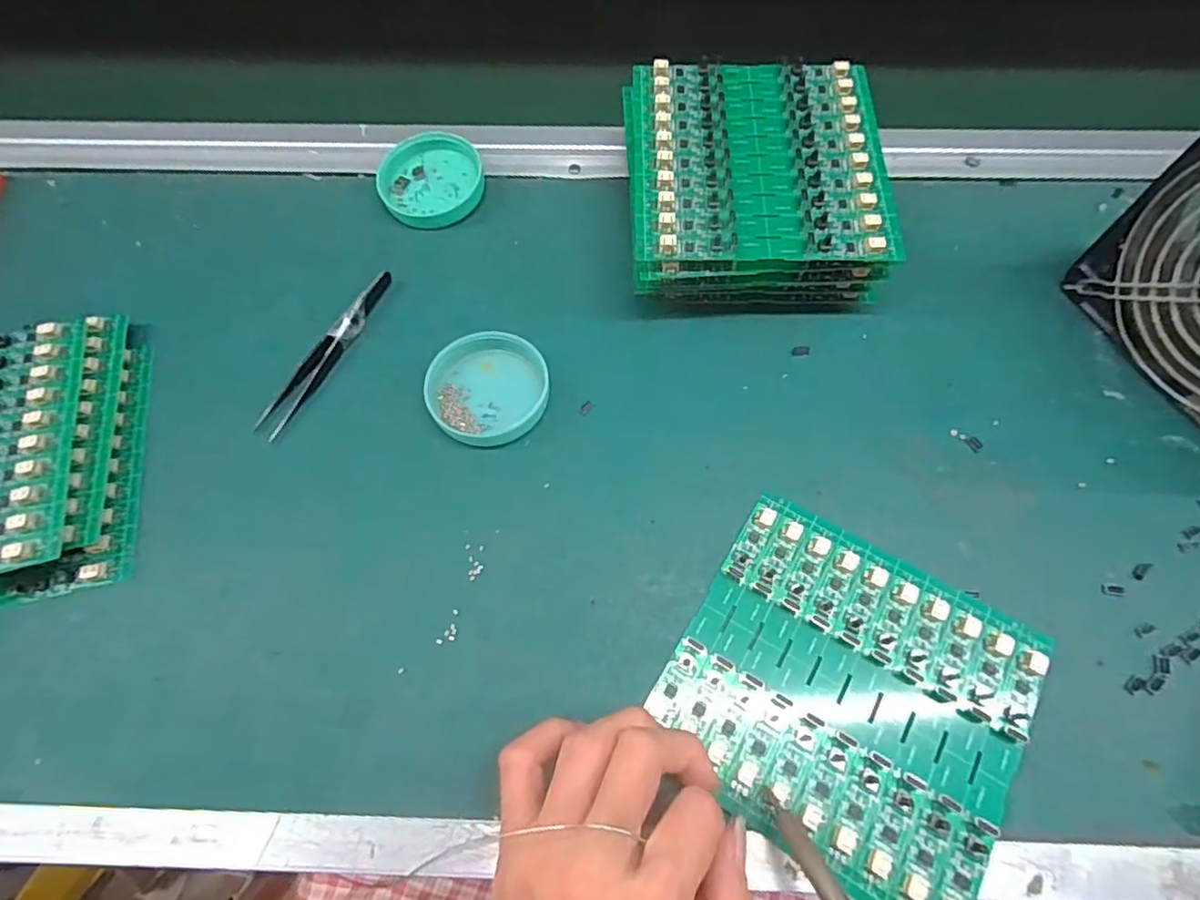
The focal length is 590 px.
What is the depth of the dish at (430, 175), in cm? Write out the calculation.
Opposite edges: (375, 180), (485, 181)
Real size across the view ≈ 7.2 cm
Size in pixels = √((485 − 375)² + (181 − 180)²) = 110 px
Distance from the camera = focal length × real size / size in pixels = 590 × 7.2 / 110 = 38.6 cm
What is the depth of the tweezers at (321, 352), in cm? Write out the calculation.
Opposite edges: (391, 277), (268, 437)
Real size across the view ≈ 11.5 cm
Size in pixels = √((391 − 268)² + (437 − 277)²) = 202 px
Distance from the camera = focal length × real size / size in pixels = 590 × 11.5 / 202 = 33.6 cm
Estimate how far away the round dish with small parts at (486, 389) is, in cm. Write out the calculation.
Opposite edges: (422, 389), (550, 389)
Real size across the view ≈ 6.9 cm
Size in pixels = 550 − 422 = 128 px
Distance from the camera = focal length × real size / size in pixels = 590 × 6.9 / 128 = 31.8 cm
